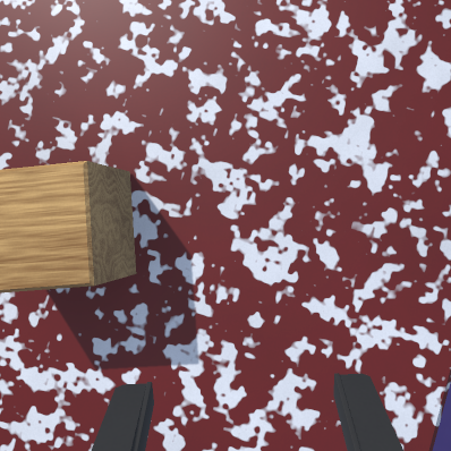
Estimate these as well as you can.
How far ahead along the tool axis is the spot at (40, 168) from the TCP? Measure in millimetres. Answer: 101 millimetres
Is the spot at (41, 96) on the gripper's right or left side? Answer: left
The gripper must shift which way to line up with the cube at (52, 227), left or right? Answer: left
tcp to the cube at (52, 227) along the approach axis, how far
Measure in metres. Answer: 0.090 metres
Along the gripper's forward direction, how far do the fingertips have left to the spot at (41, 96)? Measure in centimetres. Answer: 16.4 centimetres
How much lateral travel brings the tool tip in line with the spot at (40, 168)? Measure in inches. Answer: 3.0 inches to the left
